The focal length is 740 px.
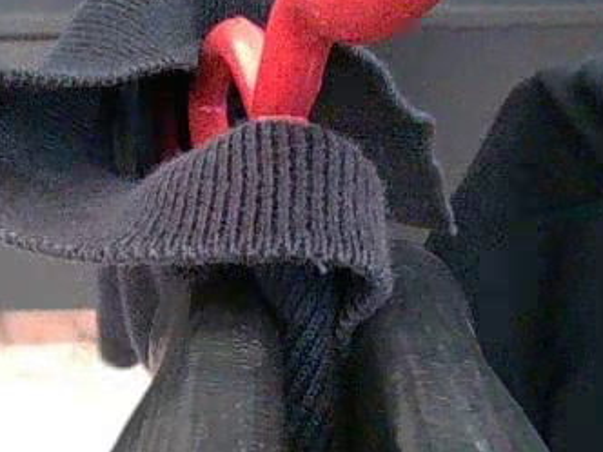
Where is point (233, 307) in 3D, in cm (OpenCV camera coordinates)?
(-0.7, 0.8, 7.0)

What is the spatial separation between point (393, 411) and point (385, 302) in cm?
1.3

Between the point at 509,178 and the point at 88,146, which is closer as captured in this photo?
the point at 88,146

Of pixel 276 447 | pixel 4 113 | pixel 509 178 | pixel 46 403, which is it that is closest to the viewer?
pixel 276 447

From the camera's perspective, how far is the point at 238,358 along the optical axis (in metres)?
0.064

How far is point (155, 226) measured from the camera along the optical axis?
69mm

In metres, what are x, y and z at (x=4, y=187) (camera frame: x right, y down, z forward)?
(-0.035, -0.005, 0.084)

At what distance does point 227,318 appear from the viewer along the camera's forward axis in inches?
2.69

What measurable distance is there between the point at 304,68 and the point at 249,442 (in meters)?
0.038

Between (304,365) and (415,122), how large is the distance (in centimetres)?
5.4

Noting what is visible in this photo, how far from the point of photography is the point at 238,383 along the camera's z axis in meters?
0.062

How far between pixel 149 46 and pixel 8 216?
3.6 cm

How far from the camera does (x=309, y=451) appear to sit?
2.74 inches

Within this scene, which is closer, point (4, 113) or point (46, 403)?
point (4, 113)

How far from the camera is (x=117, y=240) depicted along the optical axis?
71 millimetres

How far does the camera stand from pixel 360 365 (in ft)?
0.231

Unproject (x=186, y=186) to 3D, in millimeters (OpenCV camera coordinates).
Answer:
(-11, -4, 70)

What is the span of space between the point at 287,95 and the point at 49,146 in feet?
0.114

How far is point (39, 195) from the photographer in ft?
0.284

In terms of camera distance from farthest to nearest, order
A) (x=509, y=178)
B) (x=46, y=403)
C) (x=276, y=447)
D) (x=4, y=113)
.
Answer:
(x=46, y=403), (x=509, y=178), (x=4, y=113), (x=276, y=447)

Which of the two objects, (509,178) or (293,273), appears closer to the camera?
(293,273)

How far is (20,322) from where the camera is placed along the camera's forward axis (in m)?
1.028

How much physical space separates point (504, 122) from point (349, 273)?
0.179 m
